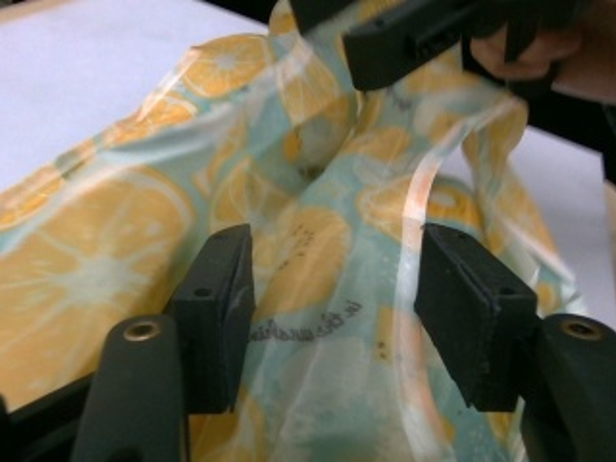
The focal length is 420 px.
> Compare the point at (27, 27) with the point at (139, 347): which one is closer to the camera?
point at (139, 347)
> How far away does the point at (214, 310) sit from the point where this was shot? Give it in millimeters. Just the number.
68
> What's the camera's distance to the point at (414, 31)? Give it in millimeters. Just the number.
121
> Along the viewing direction, how far away is the point at (607, 193)? Give it in millimeters. Just the number.
361
> How far does the camera sit from the point at (0, 424)? Give it in millimeters. Just the number.
54
> Estimate how far from the lens the point at (339, 93) is. Give it in millimeters. Just the number.
206
> Could you tell me how far apart the point at (0, 424) and the point at (607, 193) really are? Give it in millimeters. Just the number.
430
